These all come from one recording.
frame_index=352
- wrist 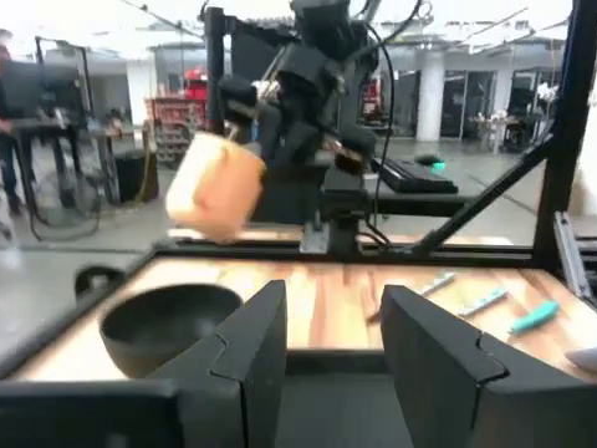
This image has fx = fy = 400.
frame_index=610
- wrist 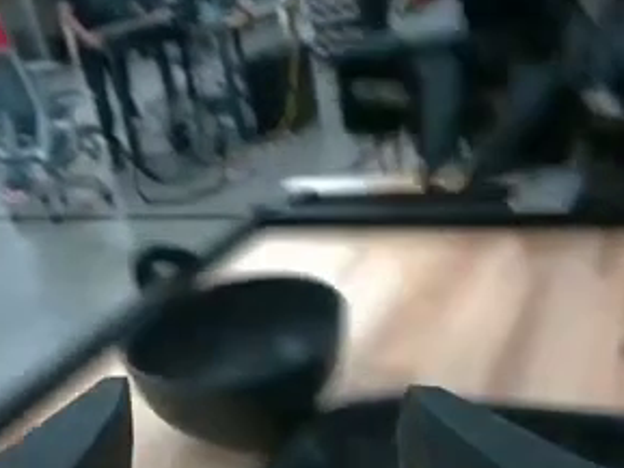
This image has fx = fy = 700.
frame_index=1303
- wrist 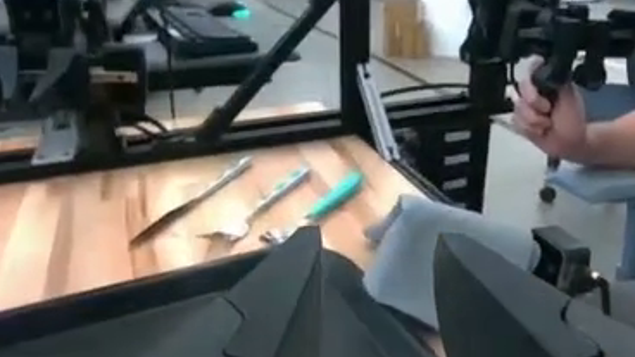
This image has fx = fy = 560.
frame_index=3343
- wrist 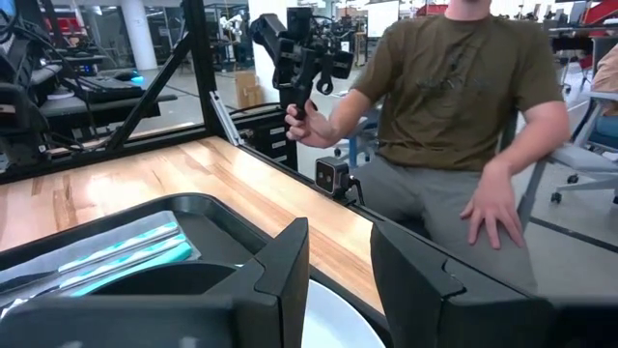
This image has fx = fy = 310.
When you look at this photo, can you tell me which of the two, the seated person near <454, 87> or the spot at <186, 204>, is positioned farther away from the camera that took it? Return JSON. {"estimate": "seated person near <454, 87>"}
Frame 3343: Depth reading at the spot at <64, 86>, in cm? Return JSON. {"estimate_cm": 122.2}
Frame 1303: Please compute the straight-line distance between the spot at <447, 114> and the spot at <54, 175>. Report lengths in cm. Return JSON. {"estimate_cm": 62.8}
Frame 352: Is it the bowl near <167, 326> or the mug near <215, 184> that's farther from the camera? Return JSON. {"estimate": "bowl"}
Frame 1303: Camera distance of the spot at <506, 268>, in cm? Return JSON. {"estimate_cm": 8.6}
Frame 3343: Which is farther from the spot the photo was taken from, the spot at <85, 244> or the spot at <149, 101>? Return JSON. {"estimate": "spot at <149, 101>"}
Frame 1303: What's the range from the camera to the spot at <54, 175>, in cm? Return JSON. {"estimate_cm": 81.5}
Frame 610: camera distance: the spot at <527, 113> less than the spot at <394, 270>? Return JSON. {"estimate": true}
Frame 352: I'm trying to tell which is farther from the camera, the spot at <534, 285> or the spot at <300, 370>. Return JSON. {"estimate": "spot at <534, 285>"}
